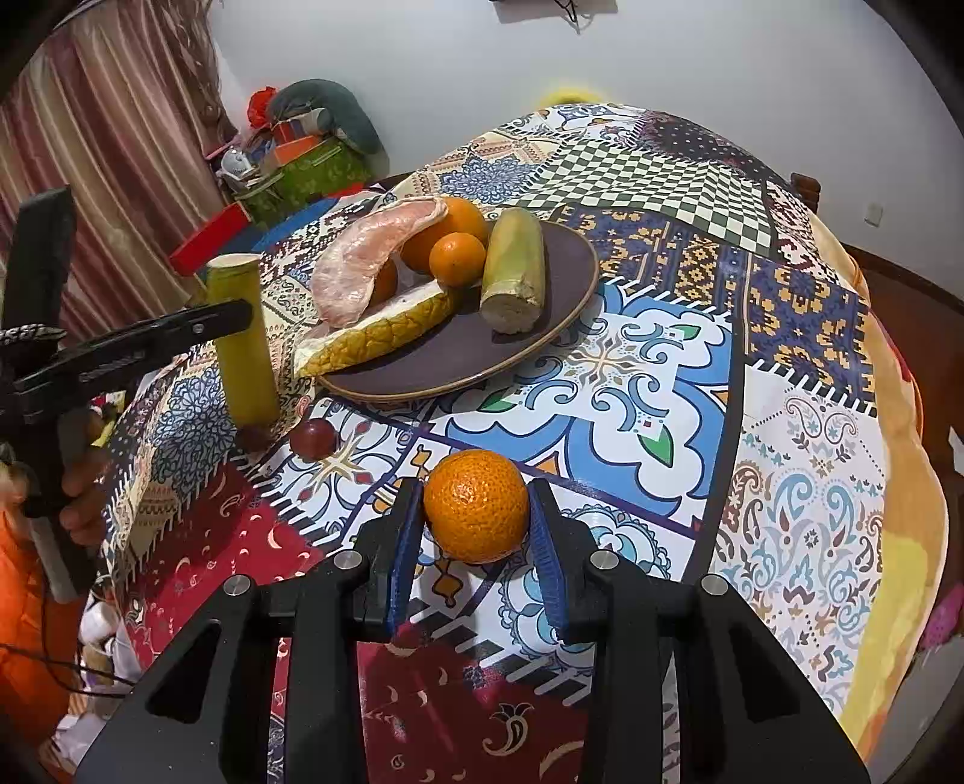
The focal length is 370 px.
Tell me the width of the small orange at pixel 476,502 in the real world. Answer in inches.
1.2
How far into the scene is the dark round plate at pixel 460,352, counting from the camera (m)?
0.205
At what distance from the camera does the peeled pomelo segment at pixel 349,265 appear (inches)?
7.9
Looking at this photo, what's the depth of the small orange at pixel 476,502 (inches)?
4.0
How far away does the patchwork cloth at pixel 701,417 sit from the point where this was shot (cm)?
14.0
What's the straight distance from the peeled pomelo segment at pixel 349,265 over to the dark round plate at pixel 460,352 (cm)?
8.4
